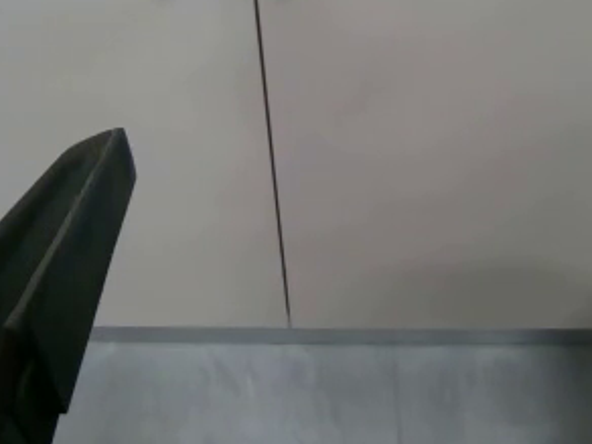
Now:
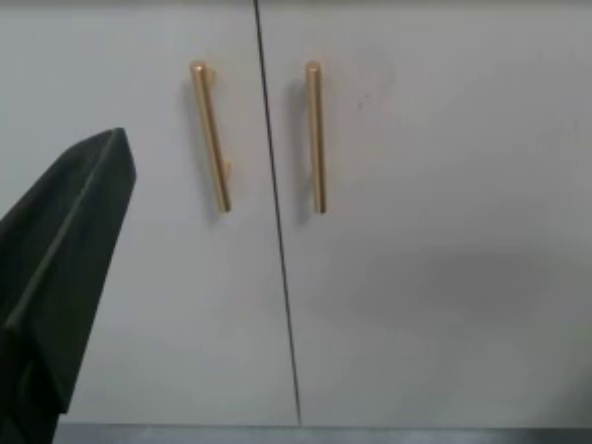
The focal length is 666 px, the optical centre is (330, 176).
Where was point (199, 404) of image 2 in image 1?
[164, 291]
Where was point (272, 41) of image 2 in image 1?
out of view
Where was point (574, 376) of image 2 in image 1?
out of view
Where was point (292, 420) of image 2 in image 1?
[279, 317]
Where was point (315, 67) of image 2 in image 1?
out of view
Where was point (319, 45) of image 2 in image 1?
out of view
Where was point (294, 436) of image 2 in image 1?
[284, 350]
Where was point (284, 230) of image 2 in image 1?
out of view
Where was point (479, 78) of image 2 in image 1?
out of view
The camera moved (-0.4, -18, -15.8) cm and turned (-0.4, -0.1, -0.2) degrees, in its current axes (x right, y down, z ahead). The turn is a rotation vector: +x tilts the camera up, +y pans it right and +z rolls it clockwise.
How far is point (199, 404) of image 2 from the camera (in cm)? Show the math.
Same point in image 1: (164, 291)
Lens distortion: small
With the camera's turn undone = (164, 291) rotated by (0.4, 0.1, 0.2) degrees = (165, 286)
Parallax in y = 286 − 404 = -118 px
Pixels from centre = 286 − 176 = 110 px
Depth = (focal length × move down − pixels from centre × move ahead) / parallax = (666 × (-18) − 110 × (-15.8)) / (-118) = (-11988 − (-1738)) / (-118) = -10250 / (-118) = 86.9 cm
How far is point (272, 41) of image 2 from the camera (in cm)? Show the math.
Same point in image 1: out of view, so can't triangulate
Depth ≈ 47.1 cm
